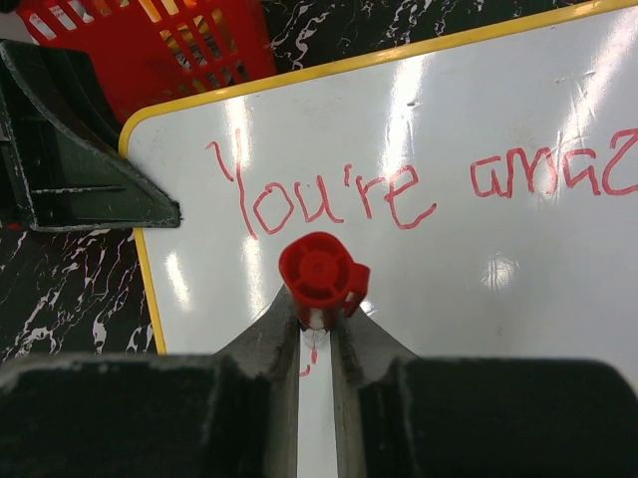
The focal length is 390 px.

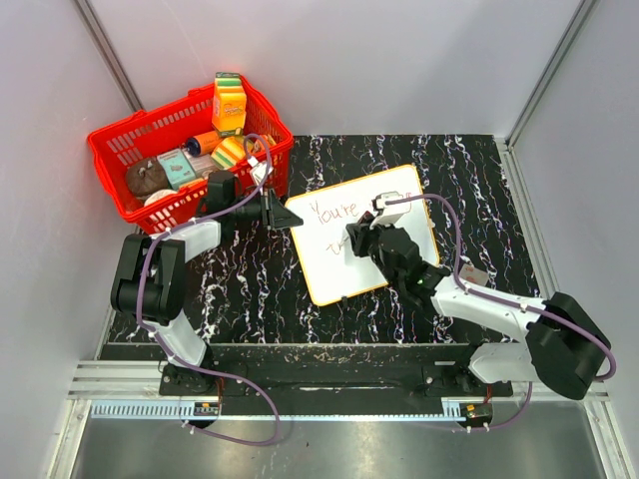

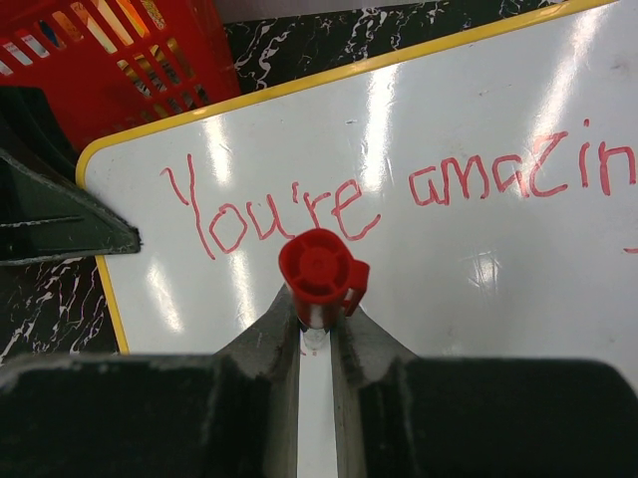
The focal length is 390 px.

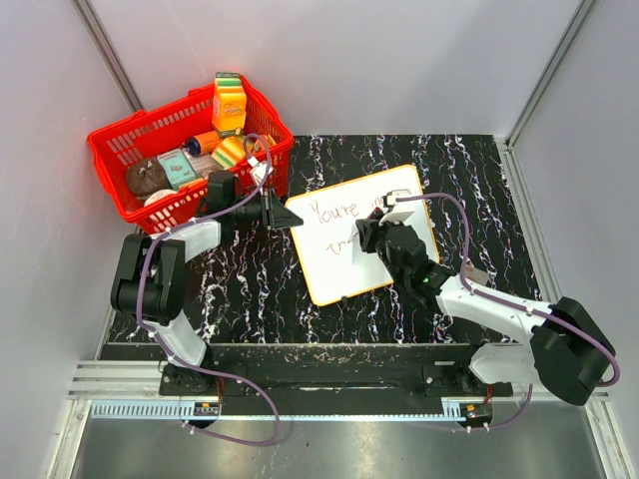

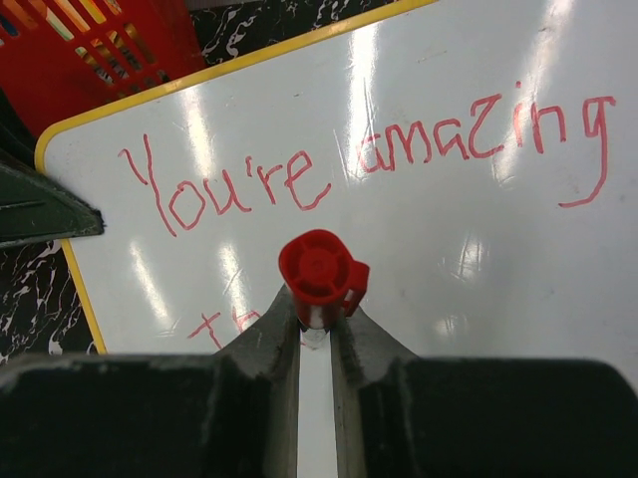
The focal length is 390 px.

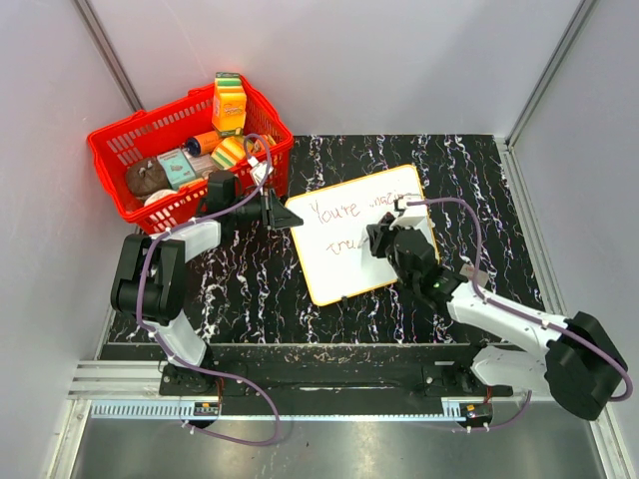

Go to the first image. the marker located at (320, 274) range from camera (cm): 6.7
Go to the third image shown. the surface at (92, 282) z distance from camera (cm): 43.4
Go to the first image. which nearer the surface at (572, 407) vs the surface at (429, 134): surface at (572, 407)
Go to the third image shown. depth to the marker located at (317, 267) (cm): 6.7
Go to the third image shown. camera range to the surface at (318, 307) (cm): 7.3
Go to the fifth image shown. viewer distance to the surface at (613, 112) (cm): 18.1
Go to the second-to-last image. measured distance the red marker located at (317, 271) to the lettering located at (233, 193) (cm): 16.9
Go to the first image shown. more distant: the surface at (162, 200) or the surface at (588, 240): surface at (162, 200)
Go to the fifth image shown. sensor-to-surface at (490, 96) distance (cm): 19.0
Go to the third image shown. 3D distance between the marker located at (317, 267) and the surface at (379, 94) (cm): 15.5
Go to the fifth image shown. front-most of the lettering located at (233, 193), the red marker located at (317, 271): red marker
